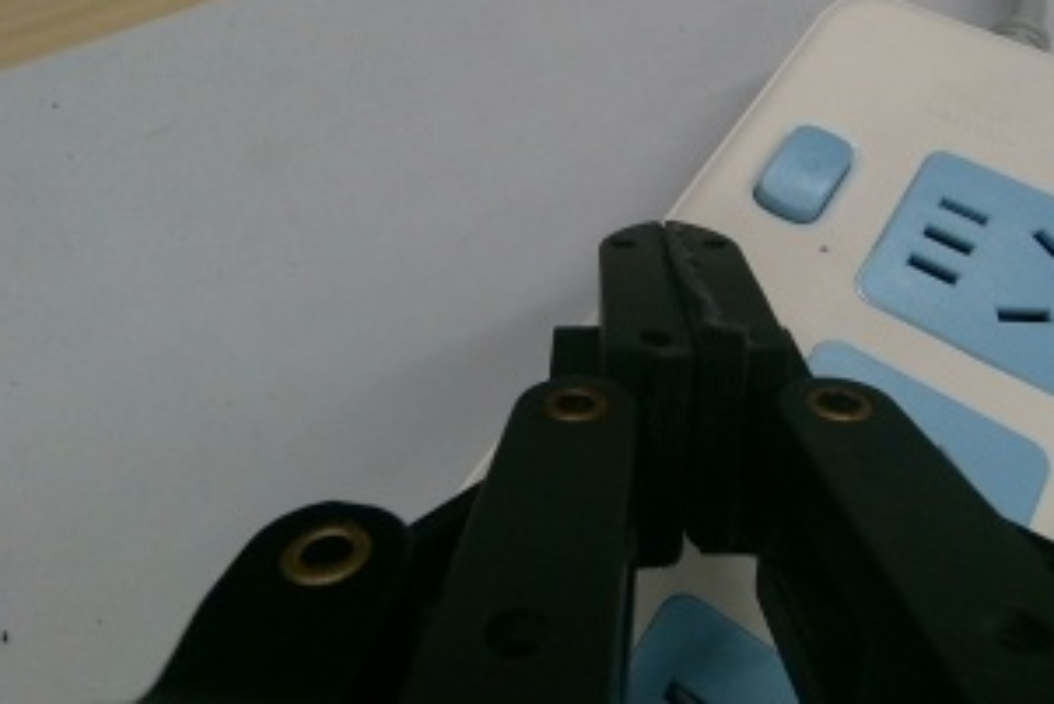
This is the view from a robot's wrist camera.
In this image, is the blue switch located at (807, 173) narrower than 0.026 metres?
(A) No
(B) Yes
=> (B)
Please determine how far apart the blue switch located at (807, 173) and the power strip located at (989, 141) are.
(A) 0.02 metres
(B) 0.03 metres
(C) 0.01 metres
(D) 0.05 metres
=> (B)
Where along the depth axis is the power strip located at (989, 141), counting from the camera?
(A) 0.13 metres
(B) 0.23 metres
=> (A)
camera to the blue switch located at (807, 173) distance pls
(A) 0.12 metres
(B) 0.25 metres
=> (A)
